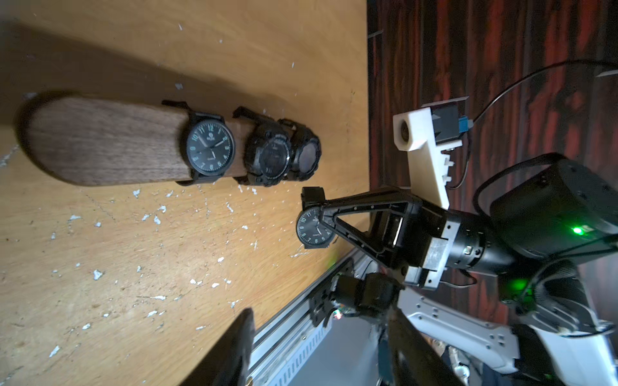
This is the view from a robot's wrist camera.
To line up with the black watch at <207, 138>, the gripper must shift left.
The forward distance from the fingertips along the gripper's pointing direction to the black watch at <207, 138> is one hundred one millimetres.
